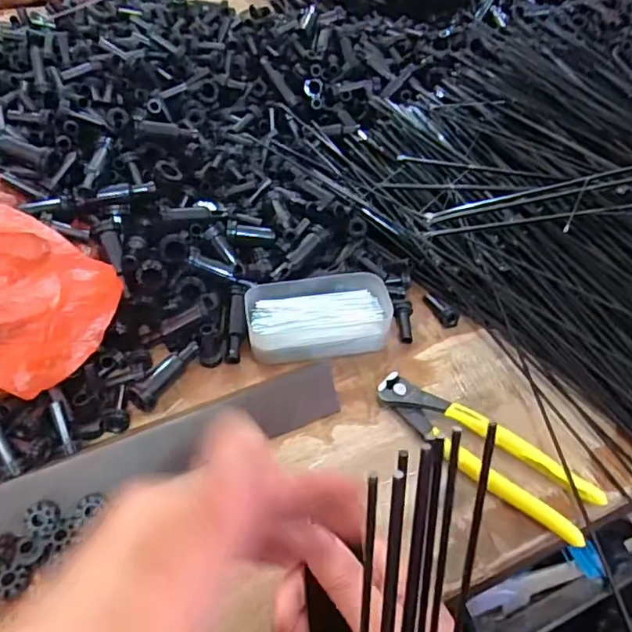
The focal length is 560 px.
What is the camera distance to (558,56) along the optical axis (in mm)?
673

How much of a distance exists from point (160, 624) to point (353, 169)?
53.3cm

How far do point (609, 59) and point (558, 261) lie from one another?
13.85 inches

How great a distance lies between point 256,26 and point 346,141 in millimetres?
206

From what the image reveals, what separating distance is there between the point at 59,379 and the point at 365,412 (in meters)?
0.222

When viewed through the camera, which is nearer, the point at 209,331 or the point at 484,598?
the point at 209,331

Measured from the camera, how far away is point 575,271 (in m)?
0.494

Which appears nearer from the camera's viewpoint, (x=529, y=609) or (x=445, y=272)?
(x=445, y=272)

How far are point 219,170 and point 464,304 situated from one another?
270 mm

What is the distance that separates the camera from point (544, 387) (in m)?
0.446

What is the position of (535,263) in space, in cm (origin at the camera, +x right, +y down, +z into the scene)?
(19.6, -4.7, 50.6)

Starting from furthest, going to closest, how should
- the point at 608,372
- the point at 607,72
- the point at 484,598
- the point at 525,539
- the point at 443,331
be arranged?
the point at 484,598, the point at 607,72, the point at 443,331, the point at 608,372, the point at 525,539

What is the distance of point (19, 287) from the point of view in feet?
1.207

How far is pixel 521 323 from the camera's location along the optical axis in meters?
0.482

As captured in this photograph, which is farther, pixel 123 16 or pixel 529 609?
pixel 529 609

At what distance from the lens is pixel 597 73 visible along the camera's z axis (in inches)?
25.93

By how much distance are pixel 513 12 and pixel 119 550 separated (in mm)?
929

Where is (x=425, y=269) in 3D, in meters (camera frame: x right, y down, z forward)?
(0.102, -0.043, 0.523)

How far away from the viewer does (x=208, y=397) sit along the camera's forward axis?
443 millimetres

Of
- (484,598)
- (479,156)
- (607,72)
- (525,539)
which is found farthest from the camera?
(484,598)

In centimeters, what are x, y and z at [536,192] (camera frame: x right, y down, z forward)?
(20.6, -11.6, 52.7)

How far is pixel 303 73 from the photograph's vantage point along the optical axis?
0.667 m

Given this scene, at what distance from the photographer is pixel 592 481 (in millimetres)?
396
